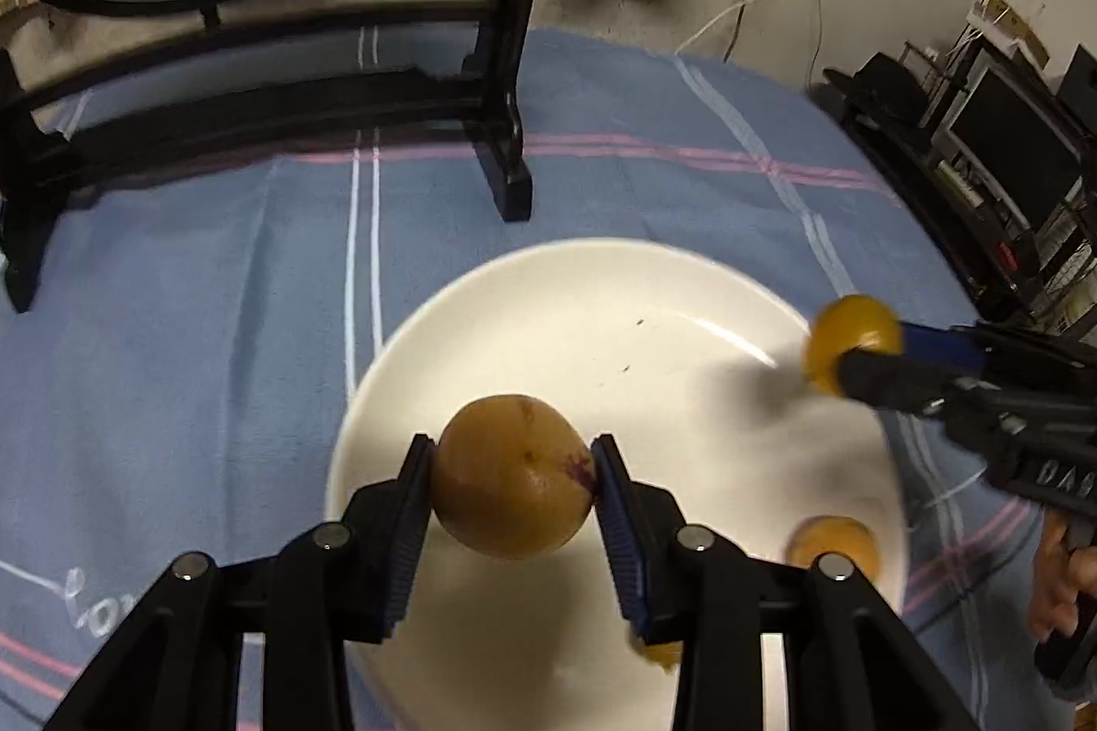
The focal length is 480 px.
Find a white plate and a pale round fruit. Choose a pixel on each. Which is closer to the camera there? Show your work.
White plate: at (513, 673), depth ≈ 13.8 cm
Pale round fruit: at (513, 470), depth ≈ 9.9 cm
Comparison: 9.9 < 13.8
Closer to the camera: pale round fruit
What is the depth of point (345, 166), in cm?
29.1
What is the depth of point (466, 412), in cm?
11.5
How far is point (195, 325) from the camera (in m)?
0.202
